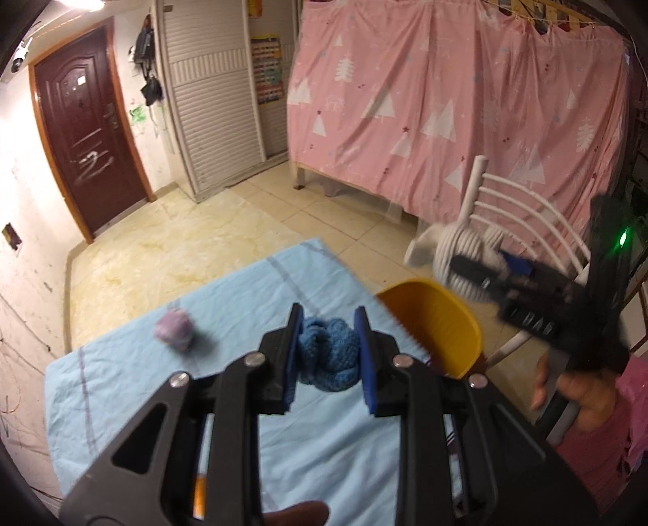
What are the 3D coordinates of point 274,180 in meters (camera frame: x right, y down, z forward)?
(-0.473, -0.665, 2.107)

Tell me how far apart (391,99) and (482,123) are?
19.72 inches

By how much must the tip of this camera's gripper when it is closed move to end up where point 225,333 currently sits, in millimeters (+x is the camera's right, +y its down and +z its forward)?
(-123, 59, 143)

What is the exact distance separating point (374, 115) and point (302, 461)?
4.784 feet

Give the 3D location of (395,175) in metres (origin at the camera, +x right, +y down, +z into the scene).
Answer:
(0.373, -0.445, 1.299)

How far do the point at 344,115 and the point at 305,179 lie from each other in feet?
2.537

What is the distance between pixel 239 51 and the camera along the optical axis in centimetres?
140.7

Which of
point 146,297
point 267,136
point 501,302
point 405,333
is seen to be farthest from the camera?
point 267,136

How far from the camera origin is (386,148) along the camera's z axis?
50.16 inches

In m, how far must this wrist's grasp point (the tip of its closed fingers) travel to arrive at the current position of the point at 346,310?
0.170

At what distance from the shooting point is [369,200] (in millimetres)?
1802

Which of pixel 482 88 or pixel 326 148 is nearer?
pixel 482 88

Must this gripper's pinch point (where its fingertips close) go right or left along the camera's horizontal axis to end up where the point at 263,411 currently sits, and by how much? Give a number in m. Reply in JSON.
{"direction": "left", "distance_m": 0.020}

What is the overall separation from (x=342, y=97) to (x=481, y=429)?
157.6 cm

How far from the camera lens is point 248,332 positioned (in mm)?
275

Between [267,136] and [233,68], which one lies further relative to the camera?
[267,136]

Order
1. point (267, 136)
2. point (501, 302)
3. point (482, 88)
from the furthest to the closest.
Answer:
point (267, 136) > point (482, 88) > point (501, 302)

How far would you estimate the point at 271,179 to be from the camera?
6.960 ft

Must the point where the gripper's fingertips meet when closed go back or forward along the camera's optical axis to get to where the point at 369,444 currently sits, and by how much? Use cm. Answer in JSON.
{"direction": "forward", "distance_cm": 5.0}

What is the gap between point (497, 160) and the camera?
0.940 metres

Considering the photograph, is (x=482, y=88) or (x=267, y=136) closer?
(x=482, y=88)

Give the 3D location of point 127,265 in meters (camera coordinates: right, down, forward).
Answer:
(-1.470, 0.072, 1.400)

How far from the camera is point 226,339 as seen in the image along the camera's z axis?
267mm

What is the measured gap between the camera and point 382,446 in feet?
0.586

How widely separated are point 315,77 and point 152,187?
187.2 centimetres

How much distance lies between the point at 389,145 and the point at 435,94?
15.61 inches

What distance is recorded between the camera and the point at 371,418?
0.198 m
